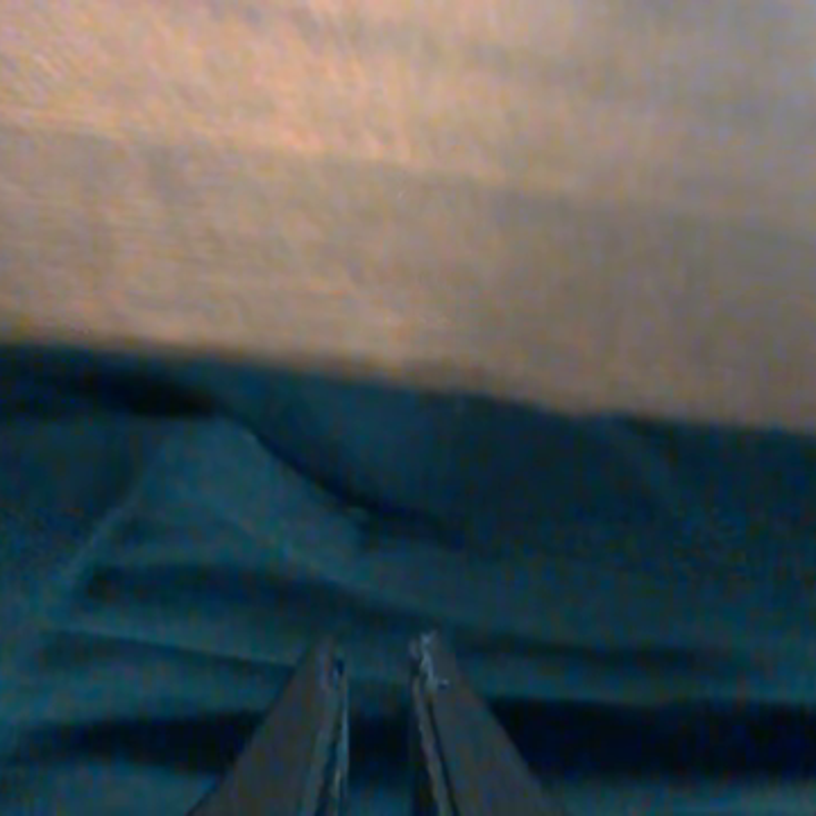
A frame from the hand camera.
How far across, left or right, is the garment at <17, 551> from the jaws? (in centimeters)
Maybe 7.3 centimeters to the left.

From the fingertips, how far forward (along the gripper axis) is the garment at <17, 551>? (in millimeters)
Looks like 49 millimeters.

